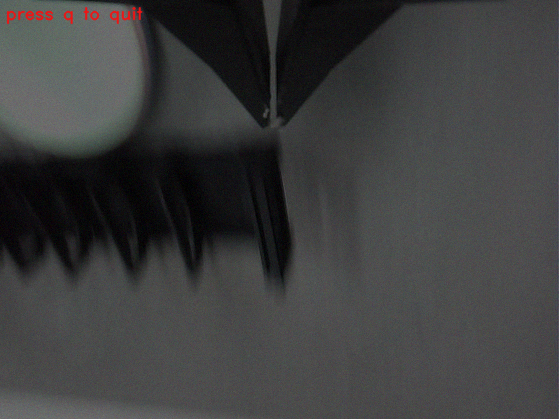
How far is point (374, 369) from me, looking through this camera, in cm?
55.5 cm

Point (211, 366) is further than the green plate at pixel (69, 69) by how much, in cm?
27.4 cm

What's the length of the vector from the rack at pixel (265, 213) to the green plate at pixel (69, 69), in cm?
21.6 cm

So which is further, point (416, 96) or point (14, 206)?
point (14, 206)

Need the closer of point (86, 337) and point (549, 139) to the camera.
point (549, 139)

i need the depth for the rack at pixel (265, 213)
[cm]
32.1 cm

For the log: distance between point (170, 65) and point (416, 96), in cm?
20.8 cm

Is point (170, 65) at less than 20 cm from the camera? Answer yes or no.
no

